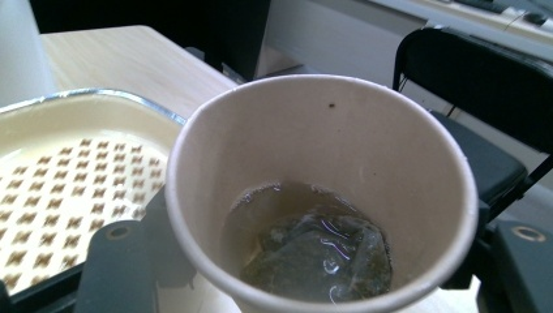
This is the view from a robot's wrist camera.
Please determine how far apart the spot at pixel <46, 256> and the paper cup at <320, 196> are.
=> 13.4 cm
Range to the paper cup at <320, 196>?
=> 15.0 cm
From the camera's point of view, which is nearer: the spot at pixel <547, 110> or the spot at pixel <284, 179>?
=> the spot at pixel <284, 179>
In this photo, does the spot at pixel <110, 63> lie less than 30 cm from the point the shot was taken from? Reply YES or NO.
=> NO
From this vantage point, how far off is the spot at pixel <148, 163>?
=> 18.5 cm
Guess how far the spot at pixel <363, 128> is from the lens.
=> 11.0 cm
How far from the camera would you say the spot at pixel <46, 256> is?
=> 13.0 cm
